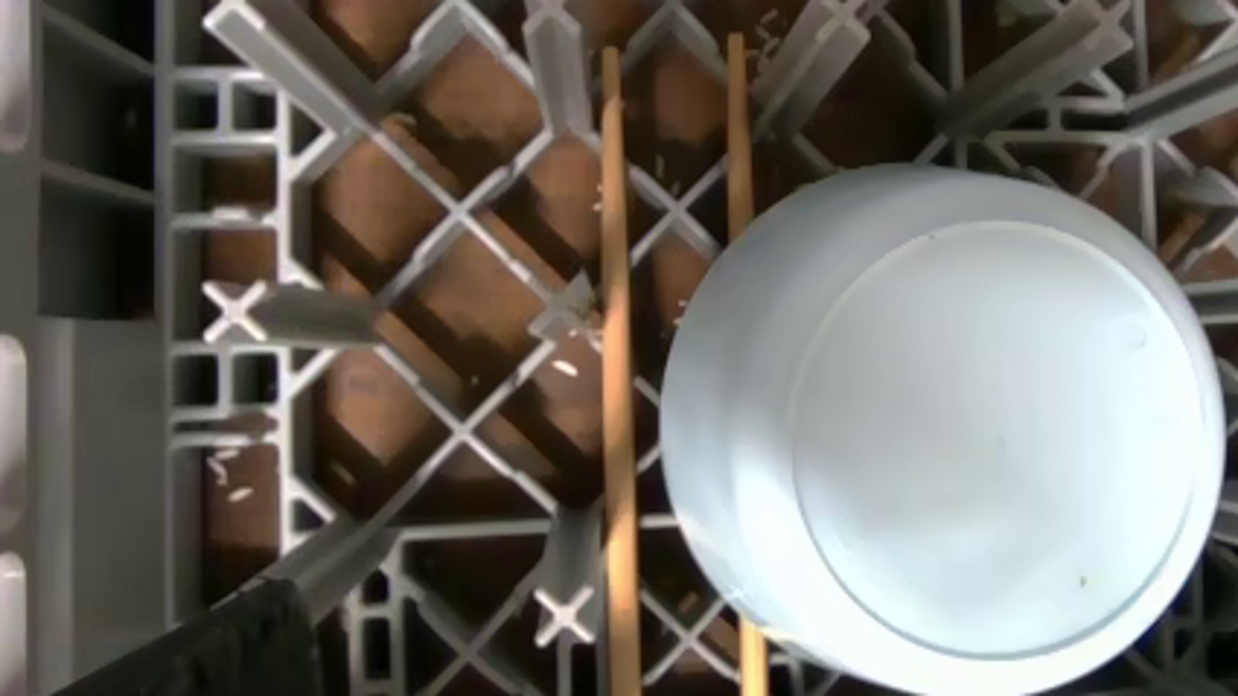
The span of the bowl from edge to edge is 0.113m.
The distance from the camera to the bowl is 0.173m.
The z-distance from the camera to the chopsticks is 0.233m.
